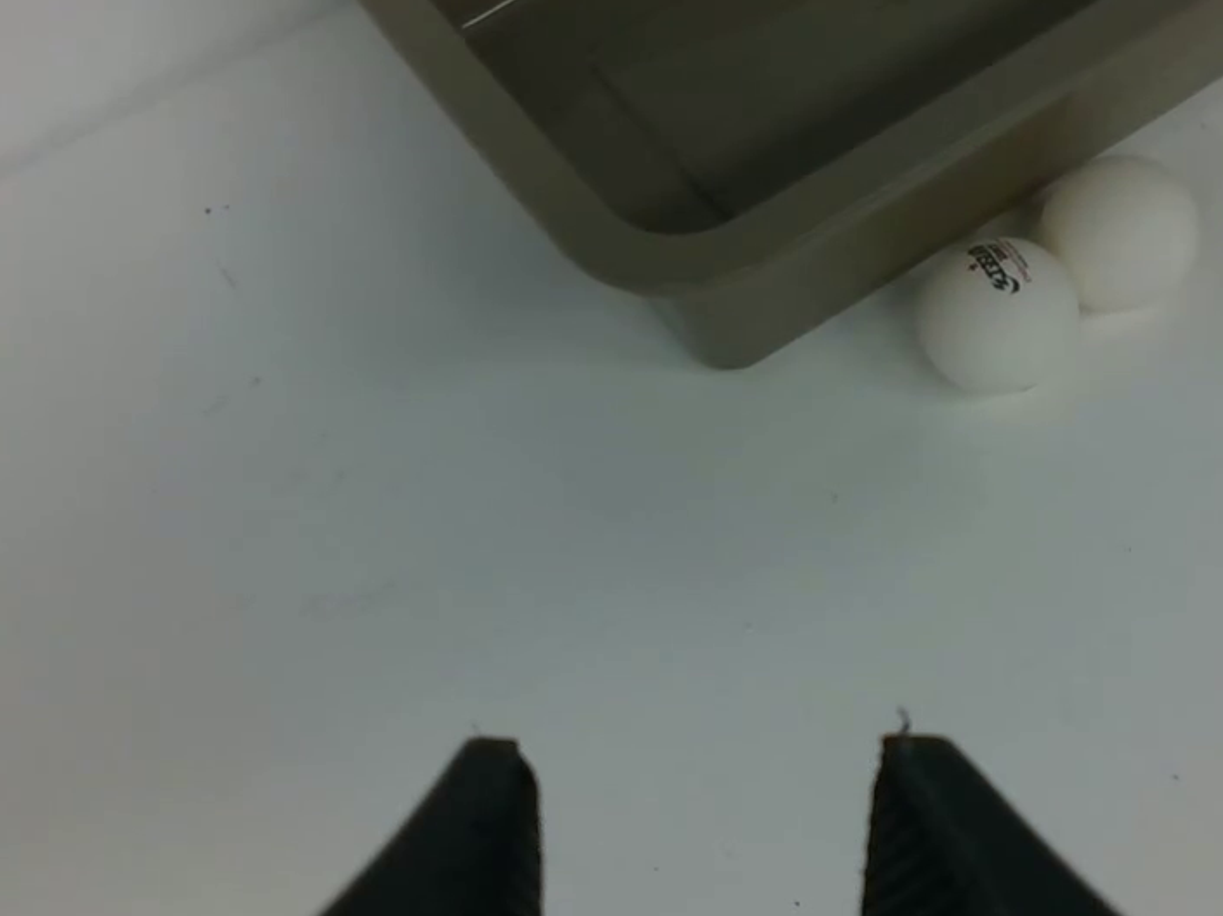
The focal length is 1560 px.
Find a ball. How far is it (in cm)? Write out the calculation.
Location: (1118, 226)
Edges: (1081, 169), (1168, 294)
Span in pixels = √((1168 - 1081)² + (294 - 169)²) = 152 px
Real span ≈ 3.9 cm
Distance from the camera = focal length · real span / span in pixels = 1560 · 3.9 / 152 = 40.0 cm
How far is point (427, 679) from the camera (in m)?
0.39
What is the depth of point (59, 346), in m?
0.46
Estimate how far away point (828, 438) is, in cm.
41.2
